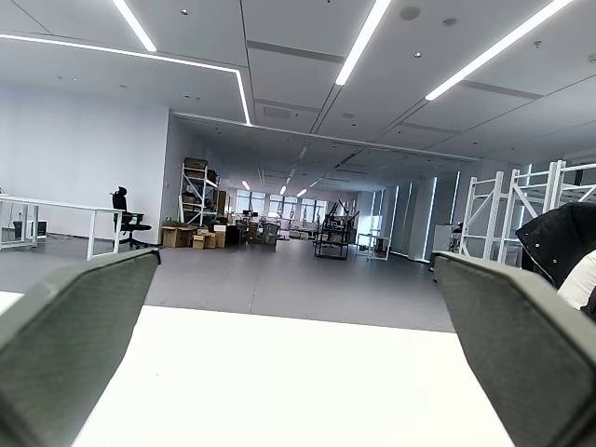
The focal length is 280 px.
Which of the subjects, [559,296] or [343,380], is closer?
[559,296]

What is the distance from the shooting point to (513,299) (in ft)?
0.196

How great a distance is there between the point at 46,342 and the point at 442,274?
101 millimetres

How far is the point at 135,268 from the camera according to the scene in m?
0.084

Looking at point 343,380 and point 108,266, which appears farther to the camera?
point 343,380

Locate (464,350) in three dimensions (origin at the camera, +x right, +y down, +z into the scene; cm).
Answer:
(4.8, 3.2, 8.1)

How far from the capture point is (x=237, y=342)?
1.132 ft

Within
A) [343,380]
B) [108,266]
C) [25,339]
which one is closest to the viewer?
[25,339]

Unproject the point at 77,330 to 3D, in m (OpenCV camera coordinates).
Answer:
(-0.046, 0.019, 0.060)

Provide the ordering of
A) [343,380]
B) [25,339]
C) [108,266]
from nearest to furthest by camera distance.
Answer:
[25,339], [108,266], [343,380]

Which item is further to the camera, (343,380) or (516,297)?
(343,380)

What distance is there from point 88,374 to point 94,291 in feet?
0.061

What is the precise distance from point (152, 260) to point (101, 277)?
0.028m

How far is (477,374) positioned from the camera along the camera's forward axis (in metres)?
0.075

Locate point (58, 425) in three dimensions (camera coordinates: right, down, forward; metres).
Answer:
(-0.047, 0.037, 0.055)

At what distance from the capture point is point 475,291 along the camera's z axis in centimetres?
7.3

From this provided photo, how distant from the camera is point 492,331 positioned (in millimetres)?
67

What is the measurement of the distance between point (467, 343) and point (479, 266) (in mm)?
24

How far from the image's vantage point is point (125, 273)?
0.256 feet

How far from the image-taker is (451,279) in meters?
0.086

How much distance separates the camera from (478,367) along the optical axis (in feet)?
0.244

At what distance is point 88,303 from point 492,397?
98 millimetres
